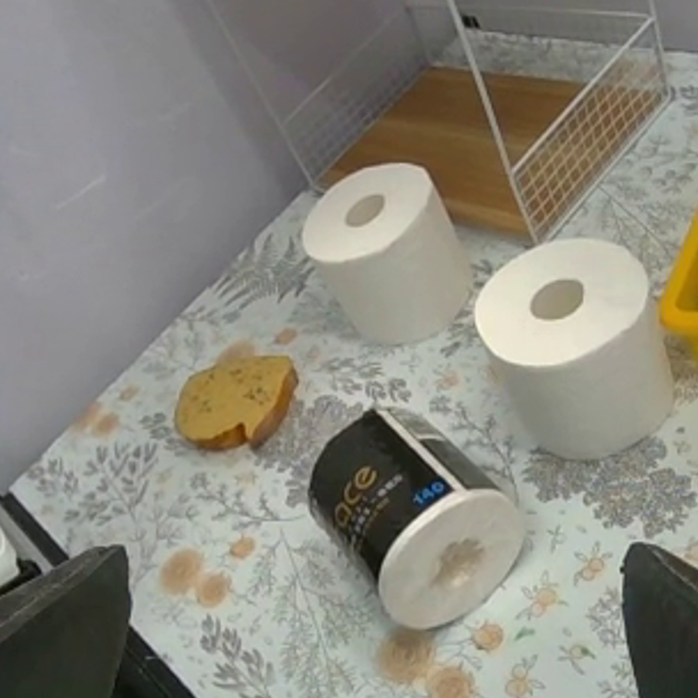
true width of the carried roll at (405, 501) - 3 inches
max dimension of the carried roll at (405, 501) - 5 inches
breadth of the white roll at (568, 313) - 4 inches
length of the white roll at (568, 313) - 6 inches
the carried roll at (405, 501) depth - 21 inches
